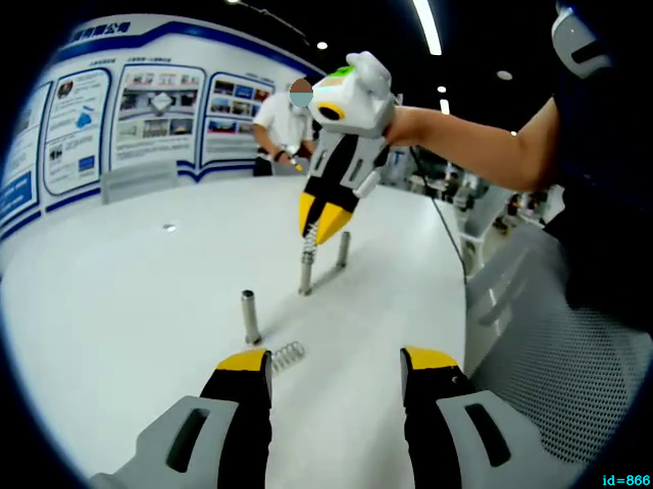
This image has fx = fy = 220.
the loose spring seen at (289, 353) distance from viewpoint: 18.2 cm
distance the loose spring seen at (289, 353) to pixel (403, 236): 44.0 cm
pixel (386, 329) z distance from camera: 23.0 cm
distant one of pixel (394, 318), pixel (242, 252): Pixel (242, 252)
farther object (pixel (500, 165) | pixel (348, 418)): Pixel (500, 165)
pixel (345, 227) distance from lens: 54.0 cm
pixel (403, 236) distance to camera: 53.7 cm
